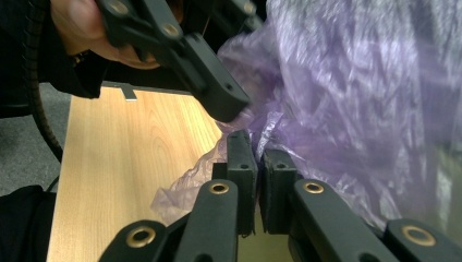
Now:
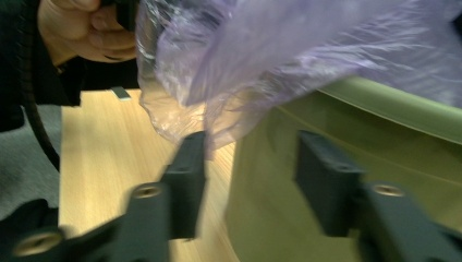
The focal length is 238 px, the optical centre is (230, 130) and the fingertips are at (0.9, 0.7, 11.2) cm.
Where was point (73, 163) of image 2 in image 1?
[74, 160]
